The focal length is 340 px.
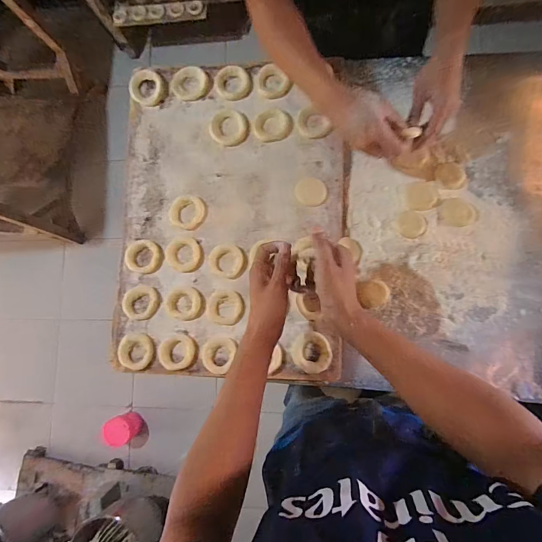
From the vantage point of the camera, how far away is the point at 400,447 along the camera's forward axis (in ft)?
1.352

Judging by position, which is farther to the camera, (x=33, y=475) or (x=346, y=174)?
(x=33, y=475)

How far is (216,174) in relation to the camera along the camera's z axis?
686mm

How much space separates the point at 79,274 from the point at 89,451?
0.832m

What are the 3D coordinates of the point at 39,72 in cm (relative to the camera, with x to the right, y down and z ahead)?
(-115.5, -99.0, 181.5)

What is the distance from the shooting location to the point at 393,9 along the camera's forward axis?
67.4 cm

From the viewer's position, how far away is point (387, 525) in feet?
0.997

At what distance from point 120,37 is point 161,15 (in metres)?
0.298

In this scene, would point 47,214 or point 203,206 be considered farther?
point 47,214

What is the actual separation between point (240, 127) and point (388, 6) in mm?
363

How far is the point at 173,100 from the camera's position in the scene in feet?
2.331

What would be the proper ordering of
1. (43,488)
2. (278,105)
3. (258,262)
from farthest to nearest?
(43,488) → (278,105) → (258,262)

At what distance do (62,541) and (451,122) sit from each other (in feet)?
5.839

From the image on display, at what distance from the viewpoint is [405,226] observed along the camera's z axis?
608 mm

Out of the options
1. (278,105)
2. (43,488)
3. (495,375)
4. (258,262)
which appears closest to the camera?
(258,262)

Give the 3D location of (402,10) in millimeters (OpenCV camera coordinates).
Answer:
(252, -498, 673)

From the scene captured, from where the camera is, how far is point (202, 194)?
0.684 metres

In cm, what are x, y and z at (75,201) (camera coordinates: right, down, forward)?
(-92.6, -32.9, 168.7)

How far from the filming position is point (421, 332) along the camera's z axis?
605mm

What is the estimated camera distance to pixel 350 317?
453 millimetres

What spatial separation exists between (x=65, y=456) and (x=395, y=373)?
1.631 meters

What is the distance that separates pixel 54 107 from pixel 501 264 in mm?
1991

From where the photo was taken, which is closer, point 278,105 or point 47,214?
point 278,105
